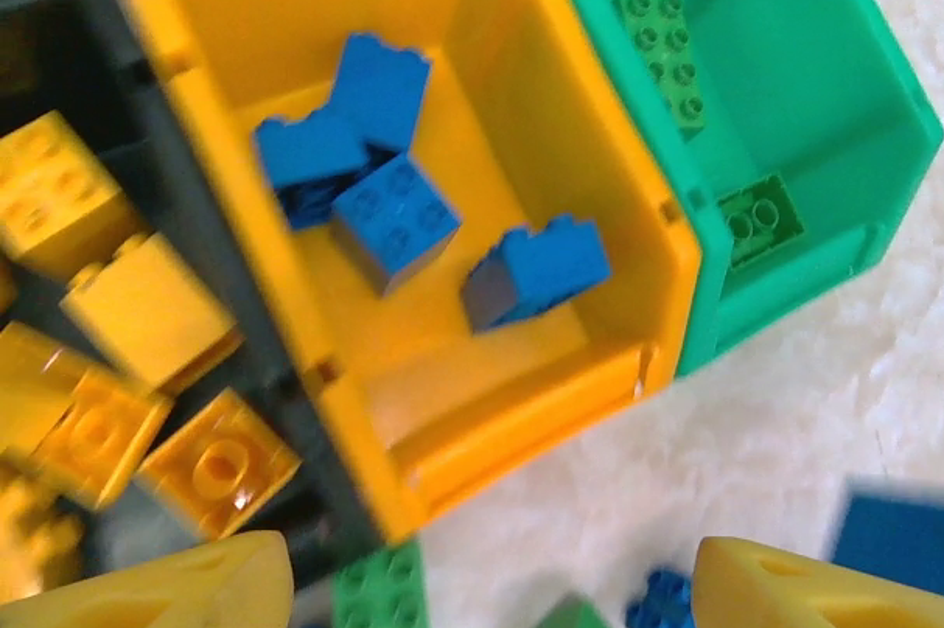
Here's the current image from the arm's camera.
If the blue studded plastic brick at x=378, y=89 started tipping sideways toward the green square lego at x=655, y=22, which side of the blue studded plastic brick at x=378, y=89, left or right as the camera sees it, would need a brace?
Right.

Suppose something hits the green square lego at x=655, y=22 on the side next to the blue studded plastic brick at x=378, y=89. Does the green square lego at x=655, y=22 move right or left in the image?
Right.

